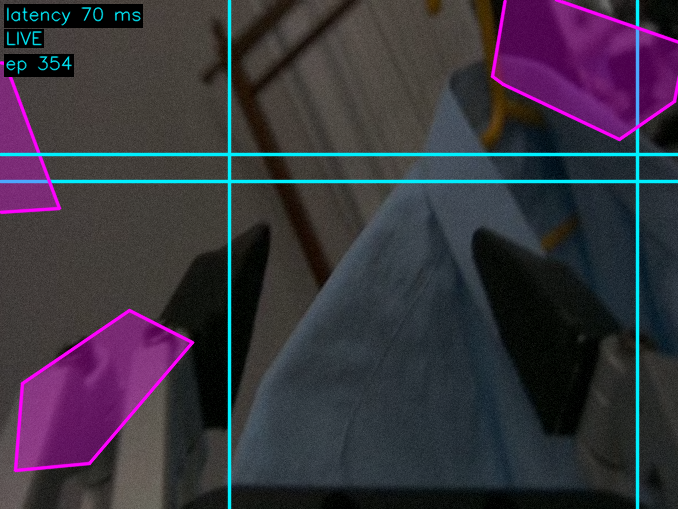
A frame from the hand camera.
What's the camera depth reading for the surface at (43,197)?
0.484 meters.
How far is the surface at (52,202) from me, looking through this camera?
0.492 meters.
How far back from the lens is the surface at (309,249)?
0.947 meters.
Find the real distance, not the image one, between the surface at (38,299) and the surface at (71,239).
0.079 meters.
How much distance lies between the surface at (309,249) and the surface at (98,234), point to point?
0.502 meters.
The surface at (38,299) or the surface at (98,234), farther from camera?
The surface at (98,234).
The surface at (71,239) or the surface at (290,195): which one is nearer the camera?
The surface at (71,239).
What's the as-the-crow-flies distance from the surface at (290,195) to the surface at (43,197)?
0.537 meters.
